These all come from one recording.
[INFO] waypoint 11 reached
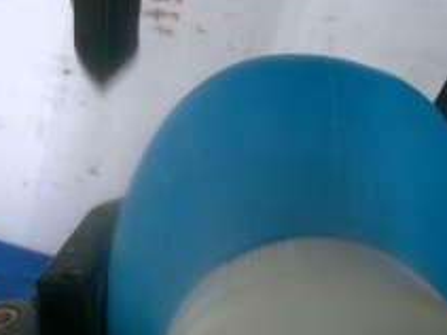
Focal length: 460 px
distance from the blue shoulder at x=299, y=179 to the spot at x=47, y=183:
326 mm
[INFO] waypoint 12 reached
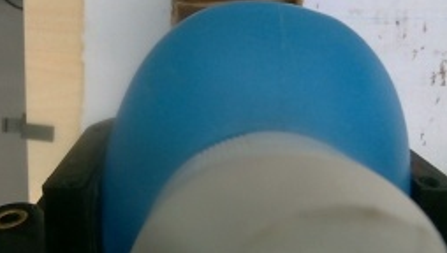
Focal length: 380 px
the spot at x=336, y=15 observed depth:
455 mm
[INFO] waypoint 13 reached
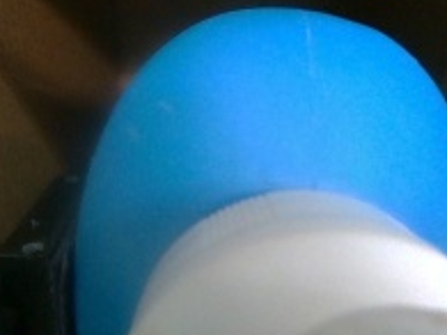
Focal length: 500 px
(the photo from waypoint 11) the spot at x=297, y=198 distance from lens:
72 mm
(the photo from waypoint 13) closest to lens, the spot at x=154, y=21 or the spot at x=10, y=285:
the spot at x=10, y=285
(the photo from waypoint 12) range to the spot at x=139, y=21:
456 mm
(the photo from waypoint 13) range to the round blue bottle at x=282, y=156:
71 mm
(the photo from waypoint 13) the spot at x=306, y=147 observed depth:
72 mm
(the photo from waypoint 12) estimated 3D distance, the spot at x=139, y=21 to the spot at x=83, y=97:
120 mm
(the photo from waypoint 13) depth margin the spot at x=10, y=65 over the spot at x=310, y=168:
22 mm
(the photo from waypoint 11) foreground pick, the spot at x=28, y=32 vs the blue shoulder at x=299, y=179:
the blue shoulder at x=299, y=179
